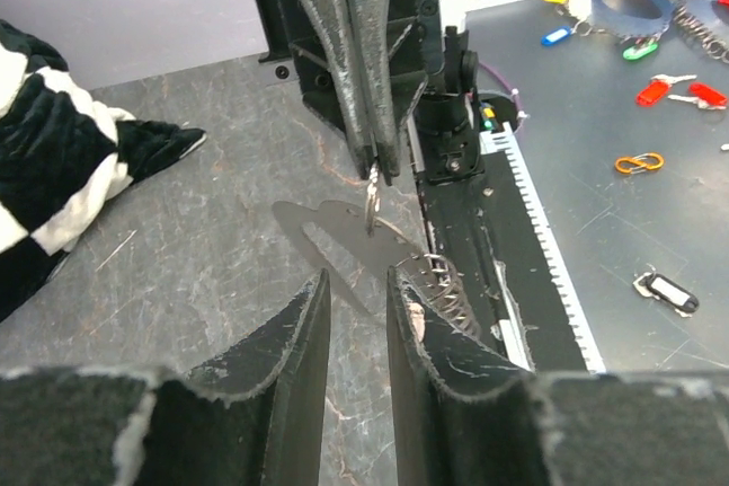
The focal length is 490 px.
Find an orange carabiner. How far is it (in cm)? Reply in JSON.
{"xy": [648, 161], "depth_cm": 55.2}
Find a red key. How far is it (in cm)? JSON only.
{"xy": [701, 90], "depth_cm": 59.7}
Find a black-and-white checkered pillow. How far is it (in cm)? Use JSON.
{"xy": [8, 156], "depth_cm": 53.7}
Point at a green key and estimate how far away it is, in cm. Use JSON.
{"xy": [634, 52], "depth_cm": 65.7}
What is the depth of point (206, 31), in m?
0.830
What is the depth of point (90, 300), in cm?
57.8
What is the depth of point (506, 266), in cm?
50.6
